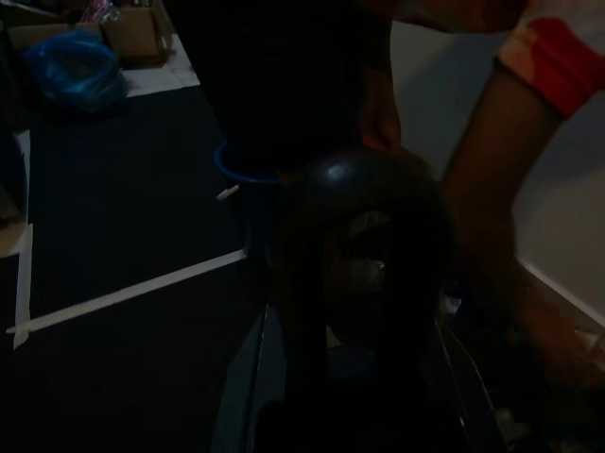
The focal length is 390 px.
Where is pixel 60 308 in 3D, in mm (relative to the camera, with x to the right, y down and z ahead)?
(-540, 189, 845)

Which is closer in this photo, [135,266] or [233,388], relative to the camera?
[233,388]

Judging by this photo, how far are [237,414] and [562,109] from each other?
0.39m

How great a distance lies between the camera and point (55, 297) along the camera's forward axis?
865mm

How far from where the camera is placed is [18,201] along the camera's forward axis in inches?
41.55

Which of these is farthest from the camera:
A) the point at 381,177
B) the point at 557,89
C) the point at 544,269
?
the point at 544,269

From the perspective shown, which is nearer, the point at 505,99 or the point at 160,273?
the point at 505,99

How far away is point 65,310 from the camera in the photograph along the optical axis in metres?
0.84

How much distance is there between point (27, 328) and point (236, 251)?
18.81 inches

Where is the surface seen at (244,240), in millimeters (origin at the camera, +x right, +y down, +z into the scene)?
(-151, 42, 985)

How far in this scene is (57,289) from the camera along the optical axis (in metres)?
0.88

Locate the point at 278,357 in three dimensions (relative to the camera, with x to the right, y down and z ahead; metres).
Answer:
(-0.005, 0.026, 0.073)

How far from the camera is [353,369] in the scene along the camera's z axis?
0.08 meters

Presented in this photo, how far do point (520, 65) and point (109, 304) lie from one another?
0.88m

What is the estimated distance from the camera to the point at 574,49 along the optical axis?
1.018 feet

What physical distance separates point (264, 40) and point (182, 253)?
0.67m

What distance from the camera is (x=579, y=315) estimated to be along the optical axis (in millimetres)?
766

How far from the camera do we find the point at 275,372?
0.232 ft

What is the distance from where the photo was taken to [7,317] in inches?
32.46

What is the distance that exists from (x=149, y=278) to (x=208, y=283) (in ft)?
0.47

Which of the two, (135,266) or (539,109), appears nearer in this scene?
(539,109)

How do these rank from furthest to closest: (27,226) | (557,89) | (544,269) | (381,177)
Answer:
(27,226) > (544,269) > (557,89) > (381,177)

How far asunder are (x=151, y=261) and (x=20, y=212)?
42.3 centimetres
